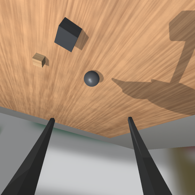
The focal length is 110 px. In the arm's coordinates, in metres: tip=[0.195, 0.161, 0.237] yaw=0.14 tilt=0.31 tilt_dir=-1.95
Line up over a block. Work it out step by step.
Block: pixel (67, 34)
Where the gripper would land: (105, 43)
Gap right in the image: about -0.065 m
Gap up in the image: about 0.032 m
Image right, in the arm's axes = (cos(yaw), sin(yaw)) = (cos(0.14), sin(0.14)) = (0.990, 0.140)
Image up, in the arm's axes = (-sin(yaw), cos(yaw)) = (-0.140, 0.990)
Move = gap right * image right + gap up * image up = -0.065 * (0.990, 0.140) + 0.032 * (-0.140, 0.990) = (-0.069, 0.023) m
New position = tip + move = (0.195, 0.161) + (-0.069, 0.023) = (0.126, 0.184) m
Distance to move = sqrt((-0.069)^2 + 0.023^2) = 0.073 m
Already lined up (within 0.02 m)? 0.073 >= 0.02, so no
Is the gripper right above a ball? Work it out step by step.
Ball: pixel (91, 78)
Where the gripper would land: (105, 43)
Gap right in the image: about -0.028 m
Gap up in the image: about -0.073 m
Image right, in the arm's axes = (cos(yaw), sin(yaw)) = (cos(0.14), sin(0.14)) = (0.990, 0.140)
Image up, in the arm's axes = (-sin(yaw), cos(yaw)) = (-0.140, 0.990)
Move = gap right * image right + gap up * image up = -0.028 * (0.990, 0.140) + (-0.073) * (-0.140, 0.990) = (-0.018, -0.076) m
New position = tip + move = (0.195, 0.161) + (-0.018, -0.076) = (0.177, 0.085) m
Distance to move = sqrt((-0.018)^2 + (-0.076)^2) = 0.078 m
Lined up (within 0.02 m)? 0.078 >= 0.02, so no
